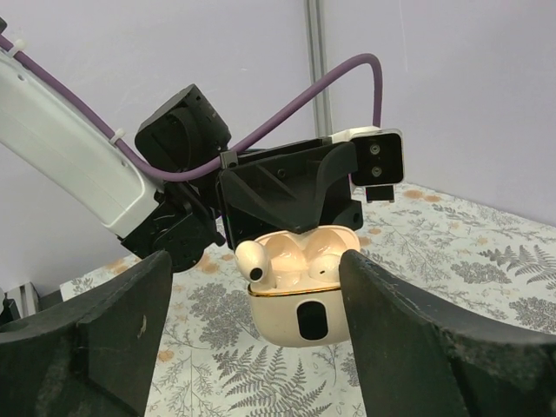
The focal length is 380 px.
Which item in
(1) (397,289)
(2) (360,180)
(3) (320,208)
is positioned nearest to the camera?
(1) (397,289)

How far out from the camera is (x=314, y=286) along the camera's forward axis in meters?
0.161

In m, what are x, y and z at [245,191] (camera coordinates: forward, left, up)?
(0.213, 0.019, 0.010)

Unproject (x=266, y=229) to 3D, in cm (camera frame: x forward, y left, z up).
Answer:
(25.4, 0.8, -1.4)

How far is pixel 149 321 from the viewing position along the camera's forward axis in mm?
118

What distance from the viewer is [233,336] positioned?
49.4cm

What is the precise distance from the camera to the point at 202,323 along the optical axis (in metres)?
0.523

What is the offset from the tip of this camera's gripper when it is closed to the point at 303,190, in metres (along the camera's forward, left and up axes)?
(0.075, -0.024, 0.030)

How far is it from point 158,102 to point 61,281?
0.395 meters

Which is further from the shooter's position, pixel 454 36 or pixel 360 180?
pixel 454 36

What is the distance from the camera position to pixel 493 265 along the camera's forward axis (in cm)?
55.9

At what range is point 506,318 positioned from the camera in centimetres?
46.8

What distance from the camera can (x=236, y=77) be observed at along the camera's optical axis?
78.9 centimetres

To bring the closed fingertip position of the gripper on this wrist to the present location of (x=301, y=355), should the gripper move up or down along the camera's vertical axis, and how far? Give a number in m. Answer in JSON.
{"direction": "down", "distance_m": 0.159}

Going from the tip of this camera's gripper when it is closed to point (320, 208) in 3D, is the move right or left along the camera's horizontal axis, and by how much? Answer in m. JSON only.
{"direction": "right", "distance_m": 0.031}

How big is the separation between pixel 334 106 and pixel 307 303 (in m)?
0.823

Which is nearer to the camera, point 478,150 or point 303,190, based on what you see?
point 303,190

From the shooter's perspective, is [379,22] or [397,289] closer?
[397,289]

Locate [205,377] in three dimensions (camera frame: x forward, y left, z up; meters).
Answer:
(0.441, 0.087, -0.202)

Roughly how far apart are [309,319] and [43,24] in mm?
651

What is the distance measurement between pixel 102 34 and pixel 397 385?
2.315 ft

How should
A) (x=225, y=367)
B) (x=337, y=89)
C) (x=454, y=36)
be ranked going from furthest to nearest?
(x=337, y=89)
(x=454, y=36)
(x=225, y=367)

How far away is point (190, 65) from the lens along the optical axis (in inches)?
28.55

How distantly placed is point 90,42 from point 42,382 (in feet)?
2.265

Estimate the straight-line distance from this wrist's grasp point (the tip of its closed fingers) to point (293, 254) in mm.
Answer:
39

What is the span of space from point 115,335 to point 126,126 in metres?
0.670

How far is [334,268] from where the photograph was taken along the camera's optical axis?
6.38 inches
